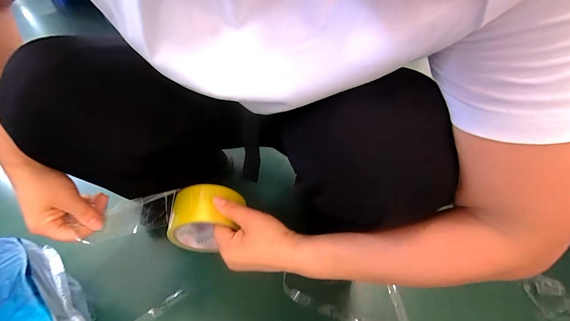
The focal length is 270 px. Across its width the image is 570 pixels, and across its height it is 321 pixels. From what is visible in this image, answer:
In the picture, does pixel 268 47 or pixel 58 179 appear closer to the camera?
pixel 268 47

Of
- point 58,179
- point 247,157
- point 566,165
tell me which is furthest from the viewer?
point 247,157

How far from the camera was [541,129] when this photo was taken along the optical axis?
0.553 feet

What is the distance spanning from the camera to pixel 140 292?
65.2 cm

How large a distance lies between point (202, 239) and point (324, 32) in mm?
307

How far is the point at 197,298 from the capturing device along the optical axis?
50.2cm

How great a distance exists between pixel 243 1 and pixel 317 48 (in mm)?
72

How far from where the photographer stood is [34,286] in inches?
12.45

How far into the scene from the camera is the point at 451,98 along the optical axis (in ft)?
0.633

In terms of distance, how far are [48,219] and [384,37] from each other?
40.3 cm

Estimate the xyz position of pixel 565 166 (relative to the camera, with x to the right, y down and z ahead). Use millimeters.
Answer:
(214, 5, 207)

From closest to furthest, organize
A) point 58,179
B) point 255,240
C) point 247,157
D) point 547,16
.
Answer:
point 547,16 < point 255,240 < point 58,179 < point 247,157

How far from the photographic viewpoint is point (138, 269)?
67.6 cm

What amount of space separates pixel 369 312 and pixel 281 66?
18.45 inches

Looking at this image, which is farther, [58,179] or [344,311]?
[344,311]

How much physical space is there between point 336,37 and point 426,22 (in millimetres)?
60

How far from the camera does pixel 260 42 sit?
9.40 inches

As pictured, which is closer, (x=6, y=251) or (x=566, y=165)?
(x=566, y=165)

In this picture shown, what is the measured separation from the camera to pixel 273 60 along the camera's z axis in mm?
238

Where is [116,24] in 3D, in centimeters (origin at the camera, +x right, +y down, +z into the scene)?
(-17.1, -13.8, 27.5)

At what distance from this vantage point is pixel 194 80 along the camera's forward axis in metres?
0.264

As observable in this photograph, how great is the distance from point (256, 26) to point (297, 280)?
1.461ft

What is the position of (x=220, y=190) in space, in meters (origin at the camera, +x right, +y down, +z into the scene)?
(-0.083, 0.039, 0.350)
